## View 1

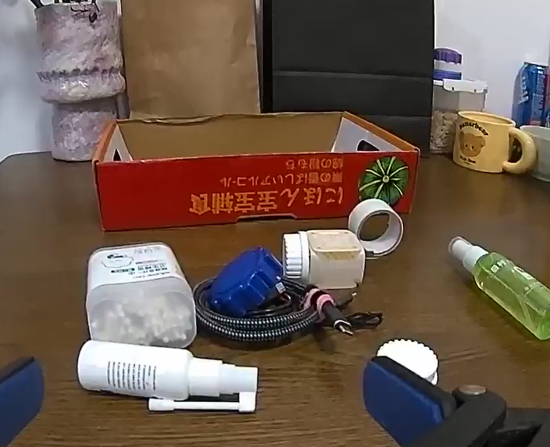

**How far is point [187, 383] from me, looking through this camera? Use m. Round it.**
About 0.25 metres.

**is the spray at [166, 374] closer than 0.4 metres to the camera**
Yes.

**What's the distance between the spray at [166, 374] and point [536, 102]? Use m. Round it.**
Somewhere around 0.87 metres.

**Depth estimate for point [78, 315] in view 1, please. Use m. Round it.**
0.33 metres or so.

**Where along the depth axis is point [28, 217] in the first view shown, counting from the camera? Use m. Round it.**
About 0.50 metres.

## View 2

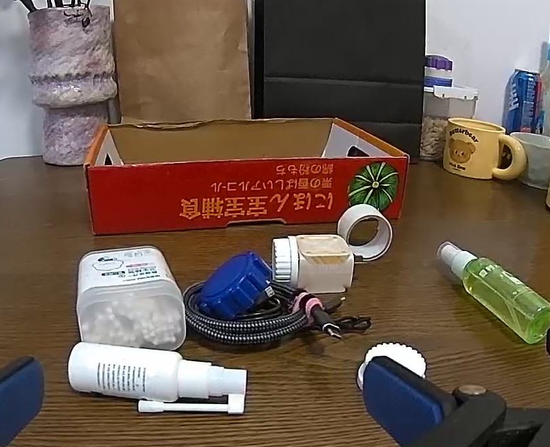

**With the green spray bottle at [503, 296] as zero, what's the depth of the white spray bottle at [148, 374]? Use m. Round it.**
-0.09 metres, approximately.

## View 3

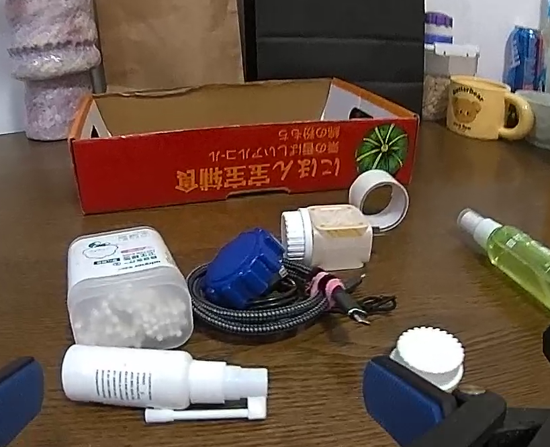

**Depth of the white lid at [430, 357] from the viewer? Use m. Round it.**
Around 0.24 metres.

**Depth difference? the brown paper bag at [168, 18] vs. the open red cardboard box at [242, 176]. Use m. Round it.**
By about 0.21 metres.

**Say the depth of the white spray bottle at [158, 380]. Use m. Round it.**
It's about 0.21 metres away.

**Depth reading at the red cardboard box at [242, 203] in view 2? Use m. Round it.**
About 0.49 metres from the camera.

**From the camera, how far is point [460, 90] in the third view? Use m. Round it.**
Looks like 0.68 metres.

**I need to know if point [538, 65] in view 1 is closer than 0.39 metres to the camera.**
No.

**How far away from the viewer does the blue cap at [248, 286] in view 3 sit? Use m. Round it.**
About 0.28 metres from the camera.

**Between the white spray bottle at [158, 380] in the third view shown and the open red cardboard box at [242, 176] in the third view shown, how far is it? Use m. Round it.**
Roughly 0.26 metres.

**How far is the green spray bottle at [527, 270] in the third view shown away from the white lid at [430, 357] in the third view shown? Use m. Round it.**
I get 0.13 metres.

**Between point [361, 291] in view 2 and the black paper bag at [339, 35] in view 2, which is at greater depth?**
The black paper bag at [339, 35] in view 2 is the more distant one.

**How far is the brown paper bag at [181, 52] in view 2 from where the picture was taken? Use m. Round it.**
It's roughly 0.72 metres from the lens.

